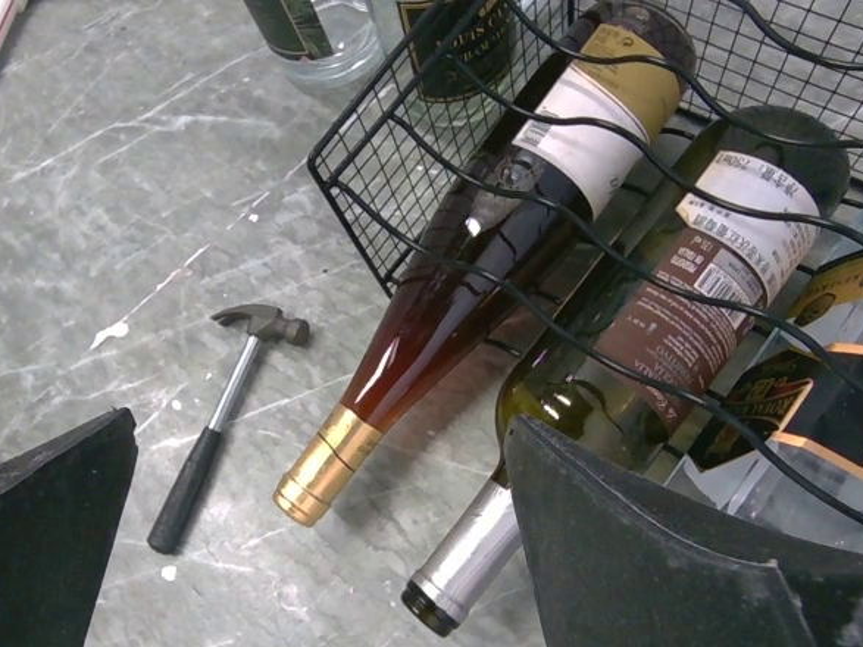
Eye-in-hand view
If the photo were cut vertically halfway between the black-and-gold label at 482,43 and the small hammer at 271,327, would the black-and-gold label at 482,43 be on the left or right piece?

right

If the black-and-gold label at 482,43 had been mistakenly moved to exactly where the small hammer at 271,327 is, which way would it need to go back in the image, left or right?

right

